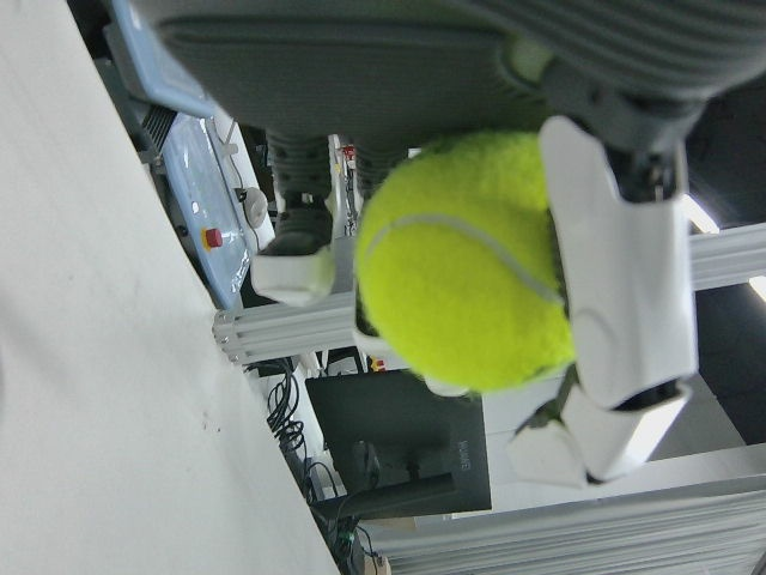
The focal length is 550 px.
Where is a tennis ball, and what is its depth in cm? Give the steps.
Location: (467, 270)
Endpoints: (436, 142), (477, 392)
Apparent span = sqrt((477 - 436)**2 + (392 - 142)**2) = 253 px
True span ~ 4.9 cm
Distance = focal length * true span / apparent span = 550 * 4.9 / 253 = 10.7 cm
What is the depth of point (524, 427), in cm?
12.3
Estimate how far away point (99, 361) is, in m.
0.401
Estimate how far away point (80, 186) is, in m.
0.414
